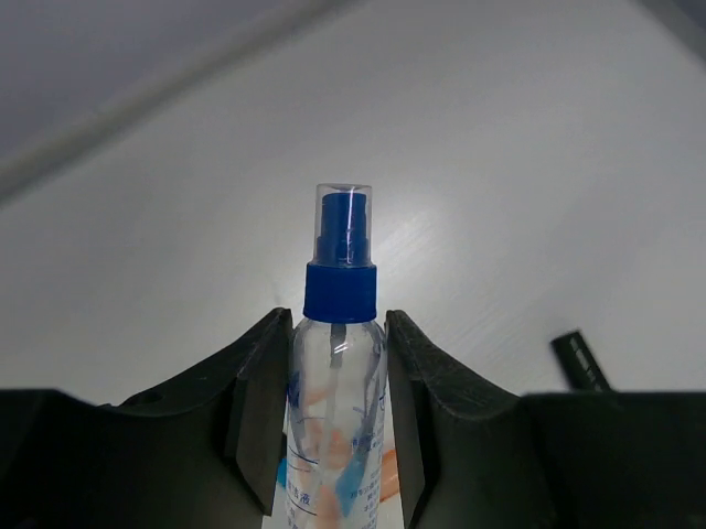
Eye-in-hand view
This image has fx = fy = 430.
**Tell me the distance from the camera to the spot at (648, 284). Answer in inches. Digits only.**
13.4

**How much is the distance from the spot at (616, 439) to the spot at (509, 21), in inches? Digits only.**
17.9

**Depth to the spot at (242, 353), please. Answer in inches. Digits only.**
4.0

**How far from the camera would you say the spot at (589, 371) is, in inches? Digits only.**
12.2

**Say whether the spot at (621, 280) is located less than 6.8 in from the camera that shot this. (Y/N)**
N

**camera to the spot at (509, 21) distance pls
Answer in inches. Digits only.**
15.6

